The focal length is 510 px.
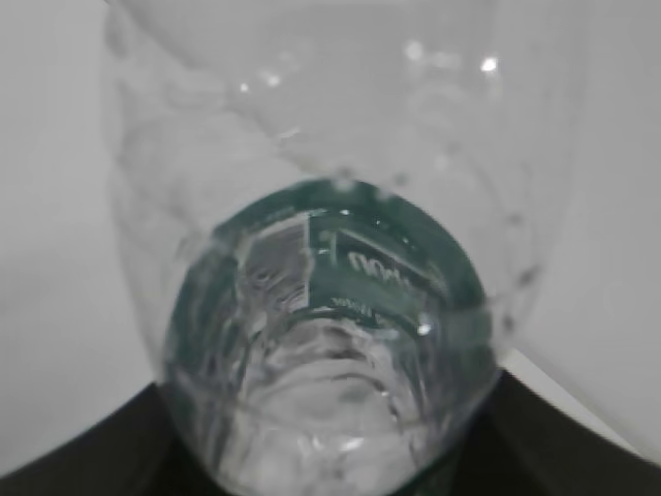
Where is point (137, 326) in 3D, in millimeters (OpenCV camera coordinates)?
(-144, 71, 376)

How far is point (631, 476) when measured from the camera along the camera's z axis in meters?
0.062

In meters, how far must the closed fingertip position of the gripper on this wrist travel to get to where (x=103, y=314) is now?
0.304

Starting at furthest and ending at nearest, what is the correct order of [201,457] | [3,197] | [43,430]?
[3,197], [43,430], [201,457]

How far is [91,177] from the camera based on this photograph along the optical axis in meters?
0.456

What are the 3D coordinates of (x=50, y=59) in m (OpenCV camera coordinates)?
(-0.248, -0.149, 0.448)

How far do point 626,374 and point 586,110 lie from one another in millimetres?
238

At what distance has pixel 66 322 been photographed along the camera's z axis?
35.8cm

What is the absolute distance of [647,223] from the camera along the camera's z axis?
1.282ft

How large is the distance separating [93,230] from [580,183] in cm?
39.5

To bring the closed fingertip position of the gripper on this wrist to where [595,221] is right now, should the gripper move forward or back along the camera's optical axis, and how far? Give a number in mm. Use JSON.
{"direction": "forward", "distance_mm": 291}

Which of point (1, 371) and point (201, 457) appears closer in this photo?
point (201, 457)

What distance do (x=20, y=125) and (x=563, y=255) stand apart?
0.496 m

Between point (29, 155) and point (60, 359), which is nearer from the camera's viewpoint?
point (60, 359)

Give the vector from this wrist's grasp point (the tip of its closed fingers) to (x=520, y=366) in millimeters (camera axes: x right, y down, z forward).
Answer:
(182, 107, 371)

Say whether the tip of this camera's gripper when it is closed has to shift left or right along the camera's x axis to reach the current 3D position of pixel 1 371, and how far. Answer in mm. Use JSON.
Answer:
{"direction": "left", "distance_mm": 206}

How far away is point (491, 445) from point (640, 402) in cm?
46.5

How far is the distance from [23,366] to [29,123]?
24.6 centimetres

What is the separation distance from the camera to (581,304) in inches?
17.63

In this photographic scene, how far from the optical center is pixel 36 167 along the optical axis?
1.440 feet

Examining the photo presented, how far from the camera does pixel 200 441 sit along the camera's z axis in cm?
8.6

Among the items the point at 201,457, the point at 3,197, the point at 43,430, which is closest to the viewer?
the point at 201,457

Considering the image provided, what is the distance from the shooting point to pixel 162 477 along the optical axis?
0.065 metres

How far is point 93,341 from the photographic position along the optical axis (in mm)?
356

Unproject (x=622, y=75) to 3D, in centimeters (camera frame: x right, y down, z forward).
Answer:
(20.4, -10.8, 36.1)

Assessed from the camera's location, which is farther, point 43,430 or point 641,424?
point 641,424
